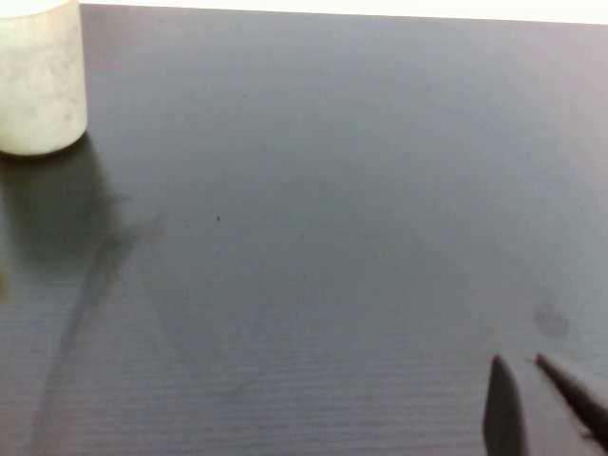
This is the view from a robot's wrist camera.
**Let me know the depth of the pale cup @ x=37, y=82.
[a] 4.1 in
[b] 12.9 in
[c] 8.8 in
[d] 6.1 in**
b

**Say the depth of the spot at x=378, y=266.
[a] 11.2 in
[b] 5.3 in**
a

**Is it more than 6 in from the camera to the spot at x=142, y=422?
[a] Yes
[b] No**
a

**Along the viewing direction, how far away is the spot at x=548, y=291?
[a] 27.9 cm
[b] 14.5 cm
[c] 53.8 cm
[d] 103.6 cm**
a

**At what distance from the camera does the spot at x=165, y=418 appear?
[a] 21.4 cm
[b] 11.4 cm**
a

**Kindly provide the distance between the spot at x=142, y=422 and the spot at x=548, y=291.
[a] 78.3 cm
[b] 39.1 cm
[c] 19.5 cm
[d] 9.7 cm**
c

